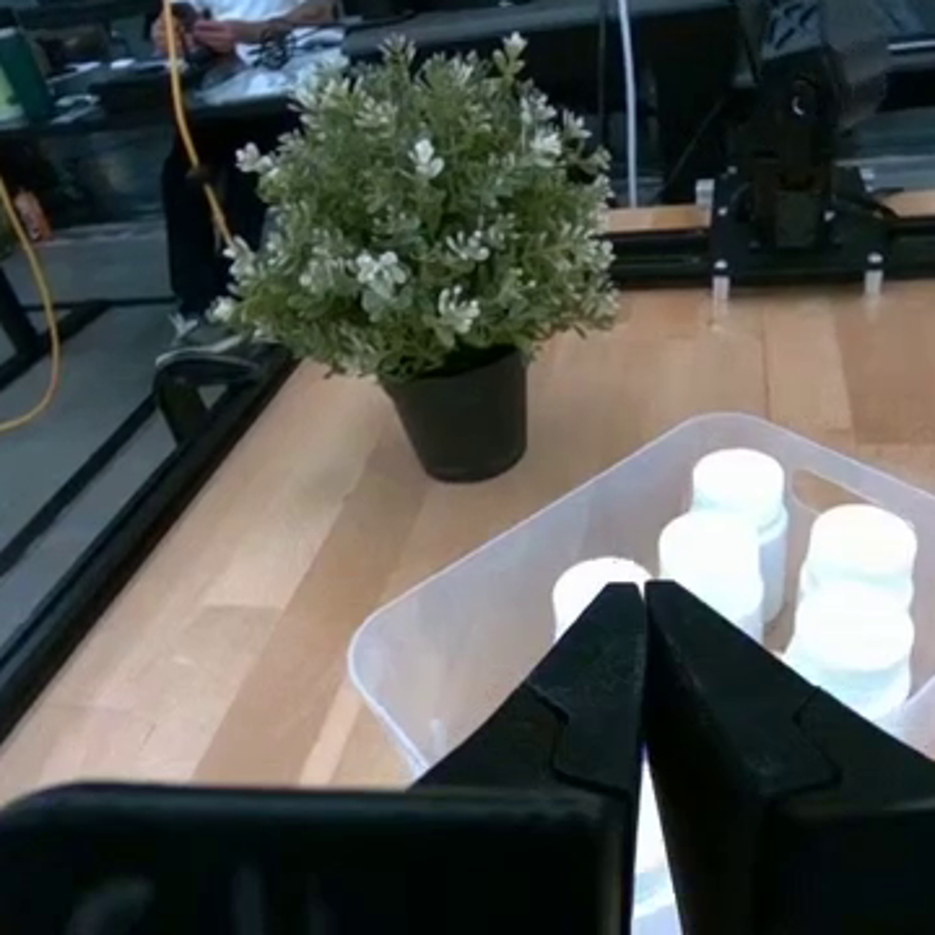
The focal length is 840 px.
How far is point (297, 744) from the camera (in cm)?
34.5
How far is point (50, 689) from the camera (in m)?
0.386
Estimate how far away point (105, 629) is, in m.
0.414
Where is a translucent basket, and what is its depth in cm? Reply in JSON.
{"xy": [453, 645], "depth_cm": 32.3}
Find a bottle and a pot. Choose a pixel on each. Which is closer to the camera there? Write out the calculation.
Bottle: pixel (705, 544), depth ~ 30.7 cm
Pot: pixel (463, 403), depth ~ 43.3 cm
Depths: 30.7 < 43.3
Answer: bottle
